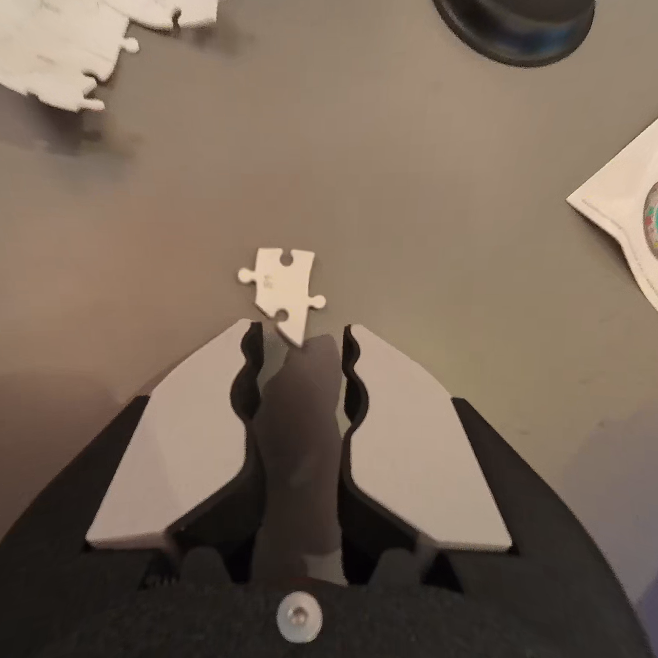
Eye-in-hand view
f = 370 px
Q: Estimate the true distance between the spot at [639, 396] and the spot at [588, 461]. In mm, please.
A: roughly 41 millimetres
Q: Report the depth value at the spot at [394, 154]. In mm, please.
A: roughly 181 millimetres
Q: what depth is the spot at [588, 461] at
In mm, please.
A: roughly 169 millimetres
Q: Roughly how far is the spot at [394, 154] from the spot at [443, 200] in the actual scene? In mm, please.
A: roughly 31 millimetres
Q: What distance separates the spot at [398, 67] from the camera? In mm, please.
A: roughly 190 millimetres
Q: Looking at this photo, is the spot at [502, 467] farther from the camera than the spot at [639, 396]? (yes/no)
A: no
